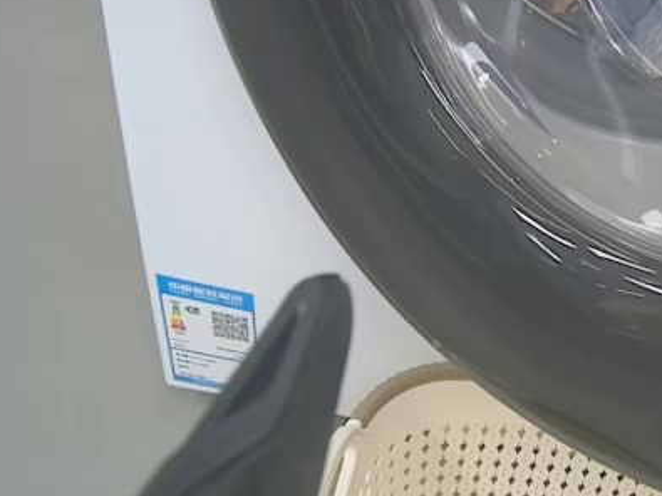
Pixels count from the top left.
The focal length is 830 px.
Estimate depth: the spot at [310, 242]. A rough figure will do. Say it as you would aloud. twenty inches
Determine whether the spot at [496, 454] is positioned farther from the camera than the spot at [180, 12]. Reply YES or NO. YES
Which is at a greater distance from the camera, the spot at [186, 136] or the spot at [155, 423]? the spot at [155, 423]
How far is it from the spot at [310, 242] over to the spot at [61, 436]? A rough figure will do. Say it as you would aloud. ten inches
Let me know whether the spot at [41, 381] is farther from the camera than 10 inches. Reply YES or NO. YES
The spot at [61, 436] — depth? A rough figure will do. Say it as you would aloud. twenty-five inches
